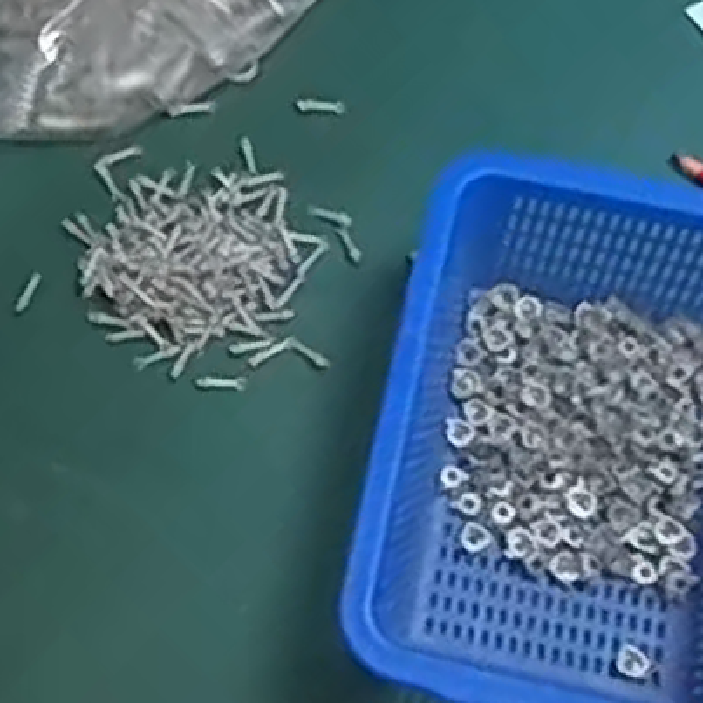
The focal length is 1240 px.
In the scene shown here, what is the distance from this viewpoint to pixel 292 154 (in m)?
0.698

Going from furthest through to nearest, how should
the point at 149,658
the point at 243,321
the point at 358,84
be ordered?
the point at 358,84, the point at 243,321, the point at 149,658

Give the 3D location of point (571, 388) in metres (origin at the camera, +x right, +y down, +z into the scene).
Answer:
(0.110, 0.019, 0.634)

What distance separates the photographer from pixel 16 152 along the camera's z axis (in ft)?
2.242

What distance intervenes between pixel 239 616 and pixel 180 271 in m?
0.185

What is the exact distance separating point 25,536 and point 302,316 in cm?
18.3

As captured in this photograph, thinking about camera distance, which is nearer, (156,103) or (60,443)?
(60,443)

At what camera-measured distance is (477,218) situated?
63.1cm

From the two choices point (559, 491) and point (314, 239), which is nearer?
point (559, 491)

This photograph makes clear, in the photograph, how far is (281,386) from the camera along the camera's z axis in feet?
2.101

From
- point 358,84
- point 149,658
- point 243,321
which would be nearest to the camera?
point 149,658

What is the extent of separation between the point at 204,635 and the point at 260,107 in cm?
30.4

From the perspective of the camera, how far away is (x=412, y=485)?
61.2 cm

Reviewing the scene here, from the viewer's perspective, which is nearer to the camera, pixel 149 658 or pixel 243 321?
pixel 149 658

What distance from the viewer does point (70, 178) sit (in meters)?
0.681

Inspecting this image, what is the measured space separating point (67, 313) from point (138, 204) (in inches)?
2.95

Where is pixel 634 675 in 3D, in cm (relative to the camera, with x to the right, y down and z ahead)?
(13.1, 15.1, 58.1)

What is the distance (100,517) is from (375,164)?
25.3 cm

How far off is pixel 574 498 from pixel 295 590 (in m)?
0.144

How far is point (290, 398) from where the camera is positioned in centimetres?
63.7

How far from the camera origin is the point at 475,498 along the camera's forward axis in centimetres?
61.0

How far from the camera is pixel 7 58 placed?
69.5 centimetres

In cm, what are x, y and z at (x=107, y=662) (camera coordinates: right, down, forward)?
(-11.6, 14.7, 57.6)
